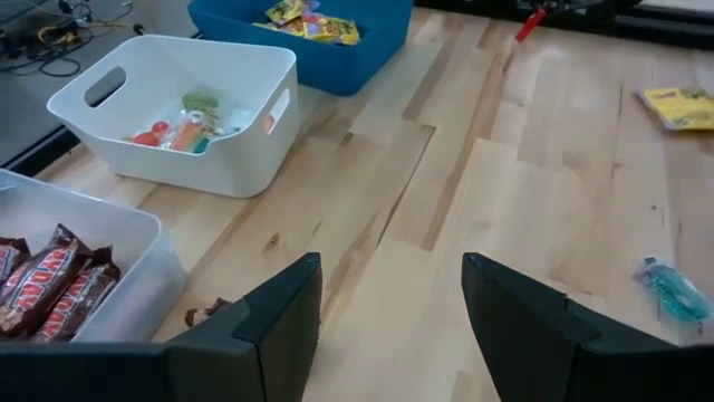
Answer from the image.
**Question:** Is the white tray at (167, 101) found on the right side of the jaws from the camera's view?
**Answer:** No.

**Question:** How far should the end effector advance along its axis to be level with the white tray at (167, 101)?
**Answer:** 34.4 centimeters.

